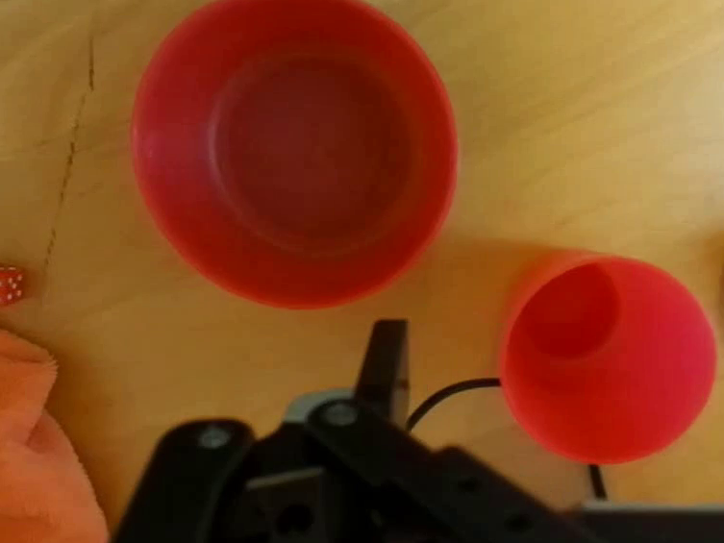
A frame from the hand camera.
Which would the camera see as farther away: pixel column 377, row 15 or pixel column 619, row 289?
It's pixel column 619, row 289.
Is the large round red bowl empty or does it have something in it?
The bowl is empty.
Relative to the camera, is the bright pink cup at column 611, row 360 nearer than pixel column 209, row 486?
No
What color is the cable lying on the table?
Black
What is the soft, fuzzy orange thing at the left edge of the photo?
An orange cloth
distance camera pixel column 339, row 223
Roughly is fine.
13 inches.
